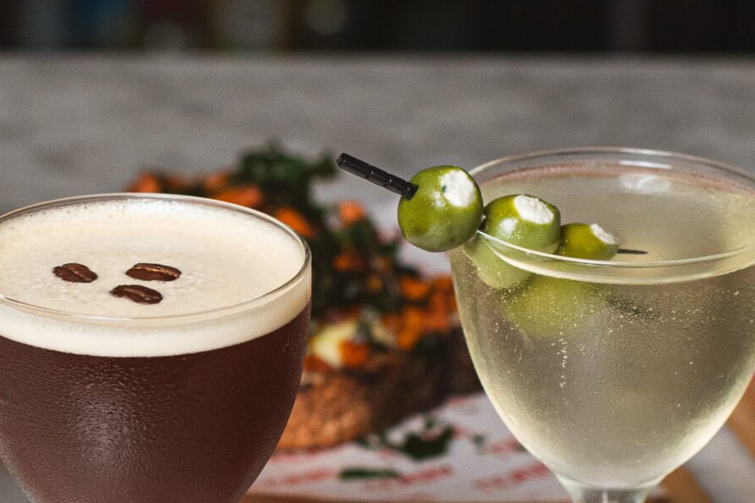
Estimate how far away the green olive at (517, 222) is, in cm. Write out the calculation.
Edge pixels: (485, 210), (562, 230)
True size ≈ 2.6 cm
Size in pixels = sqrt((562 - 485)^2 + (230 - 210)^2) = 80 px
Focal length ≈ 2490 px
Distance = focal length * true size / size in pixels = 2490 * 2.6 / 80 = 80.9 cm
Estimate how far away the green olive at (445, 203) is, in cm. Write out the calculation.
Edge pixels: (397, 208), (484, 208)
True size ≈ 2.7 cm
Size in pixels = 484 - 397 = 87 px
Distance = focal length * true size / size in pixels = 2490 * 2.7 / 87 = 77.3 cm
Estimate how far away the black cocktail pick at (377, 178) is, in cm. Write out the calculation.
Edge pixels: (335, 158), (417, 193)
True size ≈ 2.9 cm
Size in pixels = sqrt((417 - 335)^2 + (193 - 158)^2) = 89 px
Distance = focal length * true size / size in pixels = 2490 * 2.9 / 89 = 81.1 cm
